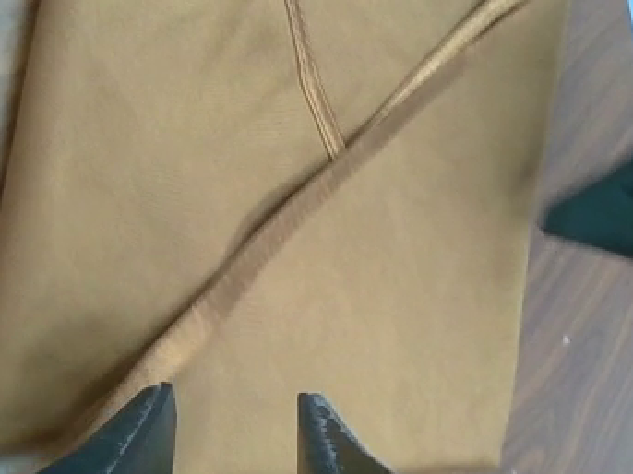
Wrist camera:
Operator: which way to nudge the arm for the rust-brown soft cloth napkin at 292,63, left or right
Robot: right
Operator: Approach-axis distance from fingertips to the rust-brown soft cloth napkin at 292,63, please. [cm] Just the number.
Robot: 12.5
